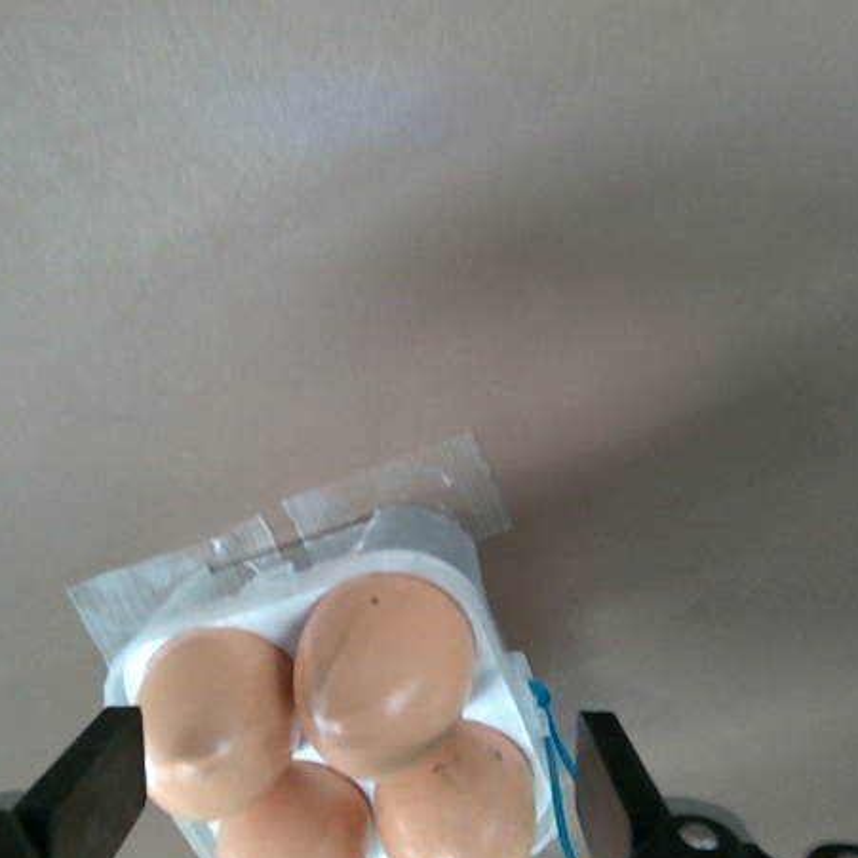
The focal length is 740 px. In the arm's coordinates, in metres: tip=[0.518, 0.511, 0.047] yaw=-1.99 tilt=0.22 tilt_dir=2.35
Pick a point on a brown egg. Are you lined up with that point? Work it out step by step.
Brown egg: at (383, 670)
Where the gripper would land: (367, 727)
Offset right in the image ≈ 0.004 m
Offset up in the image ≈ 0.015 m
Image right, in the arm's axes = (cos(yaw), sin(yaw)) = (cos(-1.99), sin(-1.99)) = (-0.407, -0.913)
Image up, in the arm's axes = (-sin(yaw), cos(yaw)) = (0.913, -0.407)
Move = offset right * image right + offset up * image up = 0.004 * (-0.407, -0.913) + 0.015 * (0.913, -0.407) = (0.012, -0.010) m
Goal = tip + move = (0.518, 0.511) + (0.012, -0.010) = (0.530, 0.501) m
Length of the move = sqrt(0.012^2 + (-0.010)^2) = 0.016 m
Lined up (within 0.02 m)? 0.016 < 0.02, so yes
